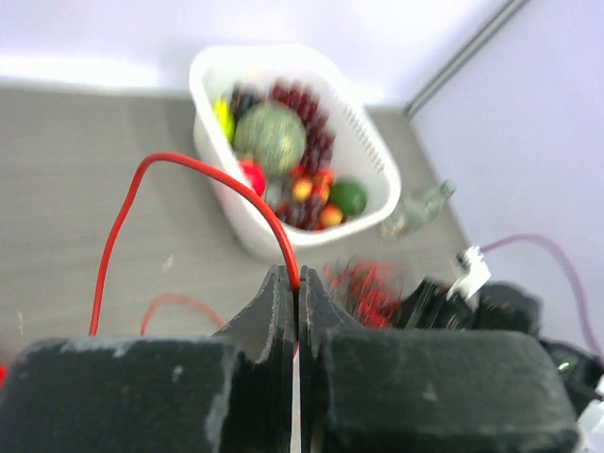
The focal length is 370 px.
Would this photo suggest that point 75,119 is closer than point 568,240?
Yes

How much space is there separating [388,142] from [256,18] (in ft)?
1.43

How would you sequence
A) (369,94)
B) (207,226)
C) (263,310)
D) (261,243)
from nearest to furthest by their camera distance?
(263,310) < (261,243) < (207,226) < (369,94)

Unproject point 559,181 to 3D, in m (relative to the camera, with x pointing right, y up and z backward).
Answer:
(0.512, 0.094, -0.733)

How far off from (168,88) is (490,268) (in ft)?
2.64

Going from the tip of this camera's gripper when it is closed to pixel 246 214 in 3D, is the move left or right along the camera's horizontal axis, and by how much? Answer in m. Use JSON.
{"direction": "left", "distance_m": 0.077}

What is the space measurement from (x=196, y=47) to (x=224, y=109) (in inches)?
5.68

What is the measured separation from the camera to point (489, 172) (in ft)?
2.81

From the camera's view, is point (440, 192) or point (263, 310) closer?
point (263, 310)

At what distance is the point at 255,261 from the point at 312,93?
13.31 inches

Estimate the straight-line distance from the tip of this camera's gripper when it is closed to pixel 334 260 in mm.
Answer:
539

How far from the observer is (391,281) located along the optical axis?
720 mm

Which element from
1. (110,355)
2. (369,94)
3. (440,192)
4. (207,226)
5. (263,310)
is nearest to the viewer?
(110,355)

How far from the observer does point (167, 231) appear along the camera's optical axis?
0.57m

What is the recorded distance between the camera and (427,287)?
0.55 m

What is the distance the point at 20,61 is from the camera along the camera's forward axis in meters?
0.57

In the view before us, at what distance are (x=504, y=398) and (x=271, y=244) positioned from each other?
520 millimetres

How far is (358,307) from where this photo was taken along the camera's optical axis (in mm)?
655

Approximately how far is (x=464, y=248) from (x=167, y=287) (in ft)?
2.17

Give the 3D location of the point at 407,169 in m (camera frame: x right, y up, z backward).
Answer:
(0.255, 0.145, -0.905)

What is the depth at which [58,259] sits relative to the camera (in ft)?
1.61

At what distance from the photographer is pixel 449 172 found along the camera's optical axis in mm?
946

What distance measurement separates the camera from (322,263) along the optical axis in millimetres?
668

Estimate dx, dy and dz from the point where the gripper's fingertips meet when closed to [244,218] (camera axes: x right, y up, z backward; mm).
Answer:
(-81, 33, -389)

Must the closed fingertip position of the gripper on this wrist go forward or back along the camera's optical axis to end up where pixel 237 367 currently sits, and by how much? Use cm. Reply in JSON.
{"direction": "back", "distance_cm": 10.9}

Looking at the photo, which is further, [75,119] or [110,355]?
[75,119]

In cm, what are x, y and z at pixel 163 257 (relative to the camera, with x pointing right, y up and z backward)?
(-20.8, -4.3, -55.2)
